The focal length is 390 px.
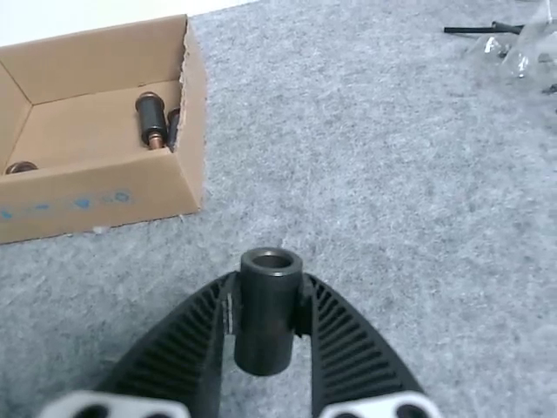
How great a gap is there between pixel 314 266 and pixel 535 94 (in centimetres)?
19.9

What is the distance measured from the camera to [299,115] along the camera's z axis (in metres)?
0.284

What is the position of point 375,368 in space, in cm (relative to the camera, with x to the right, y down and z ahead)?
(1.9, 3.5, 8.6)

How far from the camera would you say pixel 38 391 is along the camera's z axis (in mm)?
185

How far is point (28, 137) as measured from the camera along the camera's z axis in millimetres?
305

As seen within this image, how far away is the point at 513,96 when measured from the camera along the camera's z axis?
0.270m

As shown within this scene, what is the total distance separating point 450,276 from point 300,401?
93mm

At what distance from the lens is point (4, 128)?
29.3 cm

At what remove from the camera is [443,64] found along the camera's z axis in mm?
300

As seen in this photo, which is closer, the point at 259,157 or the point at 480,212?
the point at 480,212

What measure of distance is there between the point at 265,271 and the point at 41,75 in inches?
11.71

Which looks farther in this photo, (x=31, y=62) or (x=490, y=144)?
(x=31, y=62)

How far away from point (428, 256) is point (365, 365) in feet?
0.420

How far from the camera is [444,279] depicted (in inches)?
7.63

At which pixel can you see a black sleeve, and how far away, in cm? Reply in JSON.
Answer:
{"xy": [269, 314], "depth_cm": 12.3}

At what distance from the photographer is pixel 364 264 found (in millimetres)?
204

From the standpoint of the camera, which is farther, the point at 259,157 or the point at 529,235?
the point at 259,157

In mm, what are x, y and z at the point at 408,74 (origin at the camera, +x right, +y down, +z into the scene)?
(91, -102, 298)
